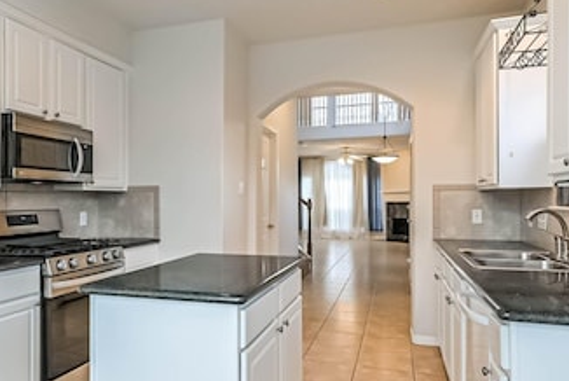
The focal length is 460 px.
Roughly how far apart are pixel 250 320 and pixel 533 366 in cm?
91

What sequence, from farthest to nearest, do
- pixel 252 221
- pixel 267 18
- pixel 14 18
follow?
pixel 252 221
pixel 267 18
pixel 14 18

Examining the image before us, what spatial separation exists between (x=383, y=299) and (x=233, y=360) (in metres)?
4.41

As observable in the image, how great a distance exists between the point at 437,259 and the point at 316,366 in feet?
4.05

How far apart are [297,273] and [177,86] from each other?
223cm

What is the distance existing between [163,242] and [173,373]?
7.73 feet

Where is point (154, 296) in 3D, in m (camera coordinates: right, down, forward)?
(-0.48, 0.39, 1.64)

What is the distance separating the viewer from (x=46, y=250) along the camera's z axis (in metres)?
2.72

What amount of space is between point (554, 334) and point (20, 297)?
2.48m

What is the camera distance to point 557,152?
1974 millimetres

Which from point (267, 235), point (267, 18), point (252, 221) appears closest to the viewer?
point (267, 18)

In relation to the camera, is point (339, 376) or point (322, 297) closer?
point (339, 376)

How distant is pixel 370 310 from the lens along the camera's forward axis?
204 inches

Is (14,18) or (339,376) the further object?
(339,376)

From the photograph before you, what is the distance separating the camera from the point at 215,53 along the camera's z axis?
12.6ft

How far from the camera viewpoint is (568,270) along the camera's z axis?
2.49 m

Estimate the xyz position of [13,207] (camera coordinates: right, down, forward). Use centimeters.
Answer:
(-196, 12, 313)

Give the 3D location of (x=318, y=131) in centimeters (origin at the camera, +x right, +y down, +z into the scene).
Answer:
(67, -126, 1022)

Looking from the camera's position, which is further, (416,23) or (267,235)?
(267,235)

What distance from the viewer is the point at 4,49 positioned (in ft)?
8.69

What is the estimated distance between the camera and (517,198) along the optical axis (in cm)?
388

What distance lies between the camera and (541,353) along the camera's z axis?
4.93 ft

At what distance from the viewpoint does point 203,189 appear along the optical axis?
12.6ft
